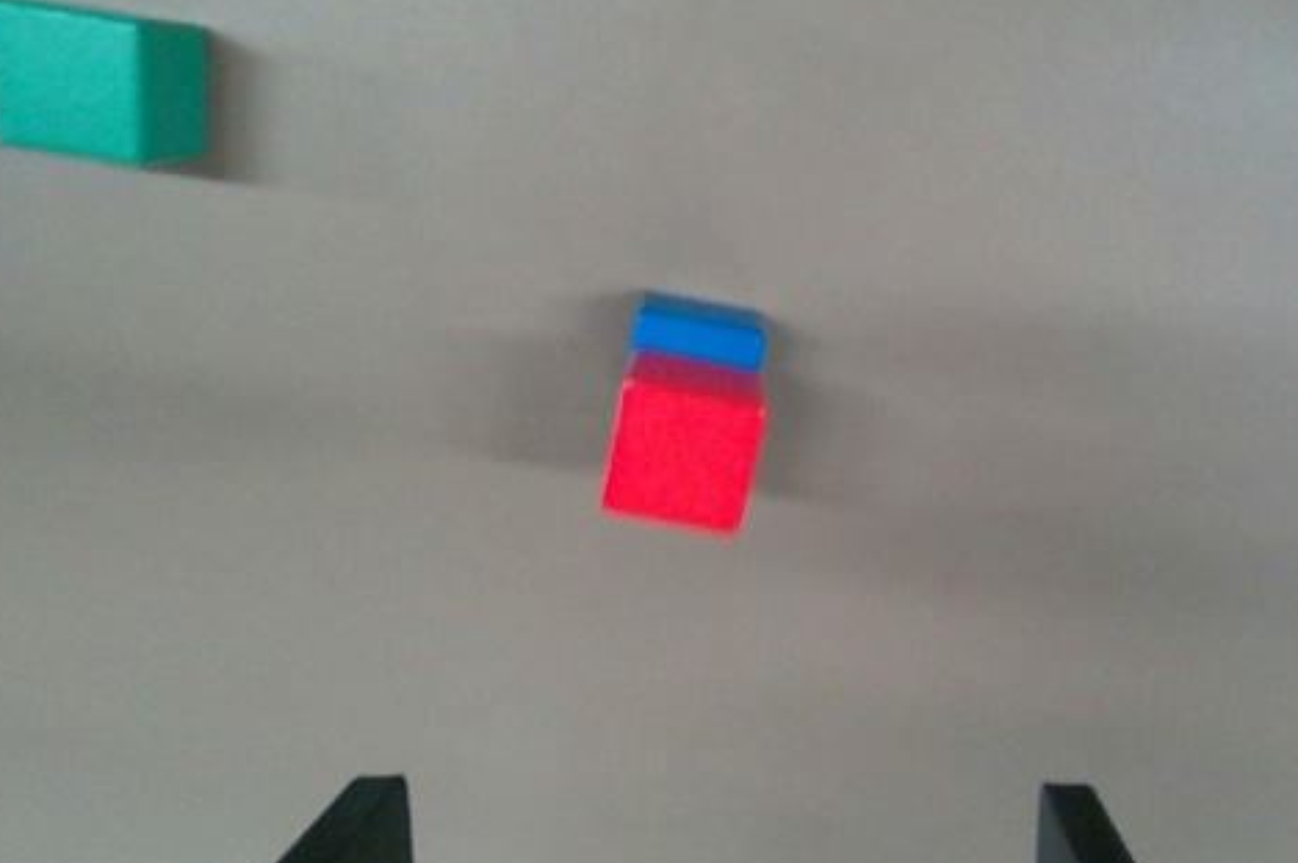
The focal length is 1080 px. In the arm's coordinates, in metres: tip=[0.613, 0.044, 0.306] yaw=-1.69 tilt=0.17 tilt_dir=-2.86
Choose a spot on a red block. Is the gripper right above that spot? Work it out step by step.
Red block: pixel (684, 443)
Where the gripper would land: (727, 429)
Offset right in the picture ≈ -0.015 m
Offset up in the picture ≈ -0.005 m
Picture right, in the arm's axes = (cos(yaw), sin(yaw)) = (cos(-1.69), sin(-1.69)) = (-0.119, -0.993)
Picture up, in the arm's axes = (-sin(yaw), cos(yaw)) = (0.993, -0.119)
Move = offset right × picture right + offset up × picture up = -0.015 × (-0.119, -0.993) + (-0.005) × (0.993, -0.119) = (-0.003, 0.015) m
Target = tip + move = (0.613, 0.044) + (-0.003, 0.015) = (0.610, 0.059) m
Distance to move = √((-0.003)² + 0.015²) = 0.015 m
Lined up (within 0.02 m)? 0.015 < 0.02, so yes
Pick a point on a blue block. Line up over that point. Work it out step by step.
Blue block: pixel (709, 333)
Where the gripper would land: (727, 429)
Offset right in the picture ≈ -0.006 m
Offset up in the picture ≈ 0.024 m
Picture right, in the arm's axes = (cos(yaw), sin(yaw)) = (cos(-1.69), sin(-1.69)) = (-0.119, -0.993)
Picture up, in the arm's axes = (-sin(yaw), cos(yaw)) = (0.993, -0.119)
Move = offset right × picture right + offset up × picture up = -0.006 × (-0.119, -0.993) + 0.024 × (0.993, -0.119) = (0.025, 0.003) m
Target = tip + move = (0.613, 0.044) + (0.025, 0.003) = (0.638, 0.047) m
Distance to move = √(0.025² + 0.003²) = 0.025 m
Lined up to begin with (within 0.02 m)? 0.025 ≥ 0.02, so no
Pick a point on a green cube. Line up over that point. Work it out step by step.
Green cube: pixel (84, 84)
Where the gripper would land: (727, 429)
Offset right in the picture ≈ -0.216 m
Offset up in the picture ≈ 0.119 m
Picture right, in the arm's axes = (cos(yaw), sin(yaw)) = (cos(-1.69), sin(-1.69)) = (-0.119, -0.993)
Picture up, in the arm's axes = (-sin(yaw), cos(yaw)) = (0.993, -0.119)
Move = offset right × picture right + offset up × picture up = -0.216 × (-0.119, -0.993) + 0.119 × (0.993, -0.119) = (0.144, 0.200) m
Target = tip + move = (0.613, 0.044) + (0.144, 0.200) = (0.757, 0.244) m
Distance to move = √(0.144² + 0.200²) = 0.246 m
Lined up to begin with (within 0.02 m)? 0.246 ≥ 0.02, so no
